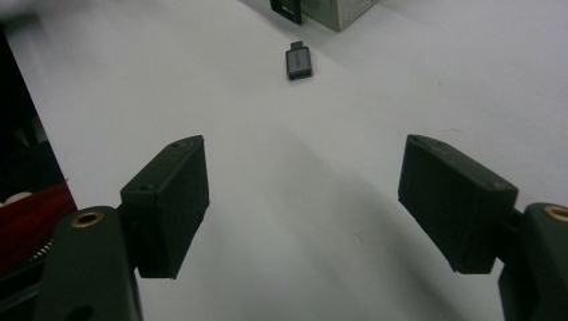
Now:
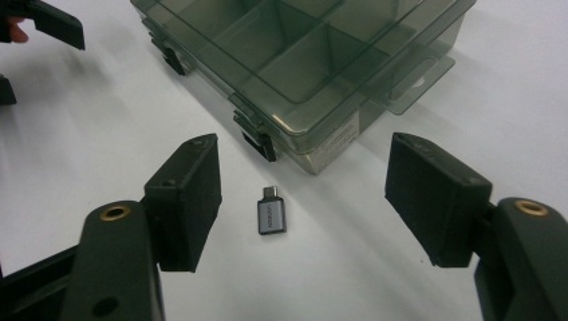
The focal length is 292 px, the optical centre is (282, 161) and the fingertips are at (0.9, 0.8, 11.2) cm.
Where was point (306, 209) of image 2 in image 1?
[331, 58]
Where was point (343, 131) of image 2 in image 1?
out of view
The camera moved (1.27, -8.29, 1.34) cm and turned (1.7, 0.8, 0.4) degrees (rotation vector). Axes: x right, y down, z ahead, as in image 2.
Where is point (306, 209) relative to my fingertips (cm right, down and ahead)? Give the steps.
In image 1: (331, 58)
Lens distortion: small
Without the rotation = (331, 58) rotated by (-1.7, -0.8, -0.4) degrees = (326, 68)
Parallax in y = 68 - 209 = -141 px
Pixels from centre = 68 - 161 = -93 px
Depth = (focal length * move down - pixels from centre * move ahead) / parallax = (292 * (-8.29) - (-93) * 1.34) / (-141) = (-2420.68 - (-124.62)) / (-141) = -2296.06 / (-141) = 16.3 cm
Right of the camera = (x - centre x) * depth / focal length = (306 - 282) * 16.3 / 292 = 1.3 cm
Down from the camera = (y - centre y) * depth / focal length = (209 - 161) * 16.3 / 292 = 2.7 cm
From the fingertips = (right, down, depth) - fingertips = (1.3, 2.7, 16.3) - (0.9, 0.8, 11.2) = (0.4, 1.9, 5.1) cm
Between the fingers? no
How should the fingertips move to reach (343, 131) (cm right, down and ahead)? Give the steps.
In image 1: out of view, so can't triangulate
Depth by eye ~ 15.4 cm
Right of the camera = (x - centre x) * depth / focal length = (343 - 282) * 15.4 / 292 = 3.2 cm
Down from the camera = (y - centre y) * depth / focal length = (131 - 161) * 15.4 / 292 = -1.6 cm
From the fingertips = (right, down, depth) - fingertips = (3.2, -1.6, 15.4) - (0.9, 0.8, 11.2) = (2.3, -2.4, 4.2) cm
Between the fingers? no
